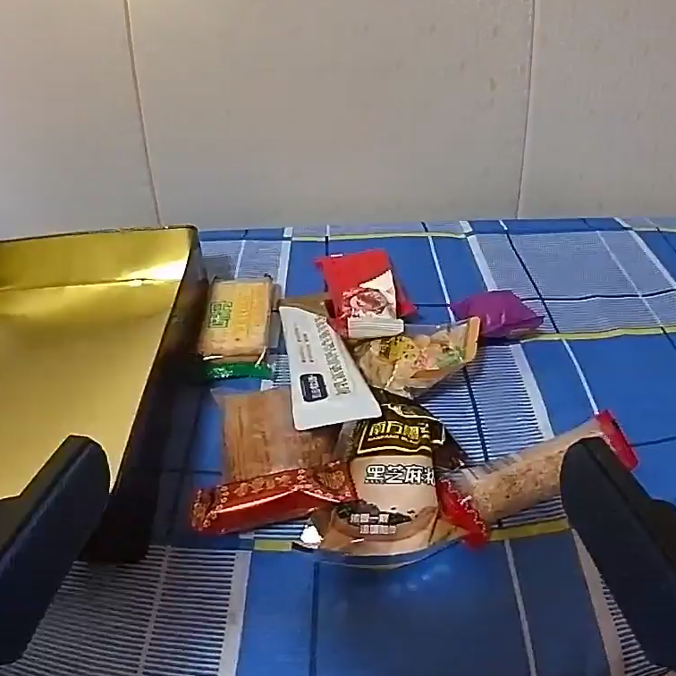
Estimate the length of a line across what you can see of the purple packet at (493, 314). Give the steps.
True size ≈ 6.3 cm
Edges: (455, 314), (542, 314)
Size in the image = 542 - 455 = 87 px
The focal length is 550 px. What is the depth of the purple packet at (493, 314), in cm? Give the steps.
Depth = focal length * true size / size in the image = 550 * 6.3 / 87 = 39.8 cm
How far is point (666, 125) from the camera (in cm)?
53.3
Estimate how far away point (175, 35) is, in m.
0.48
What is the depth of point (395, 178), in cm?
56.5
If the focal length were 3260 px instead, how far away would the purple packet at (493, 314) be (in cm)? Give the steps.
Depth = focal length * true size / size in the image = 3260 * 6.3 / 87 = 236.1 cm
